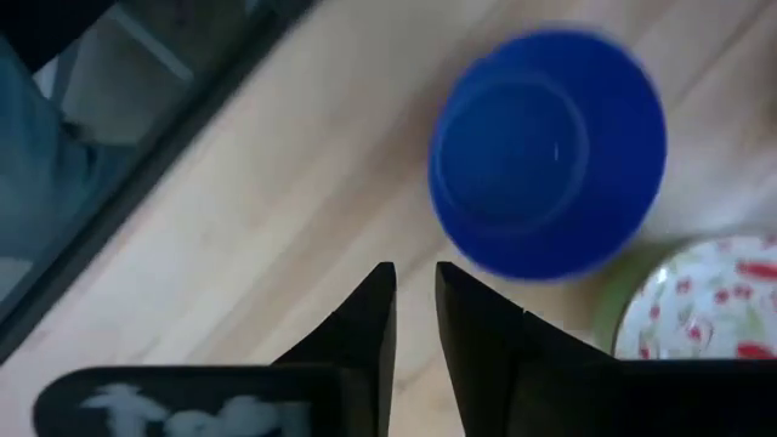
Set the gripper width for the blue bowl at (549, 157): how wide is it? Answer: Maybe 115 millimetres.
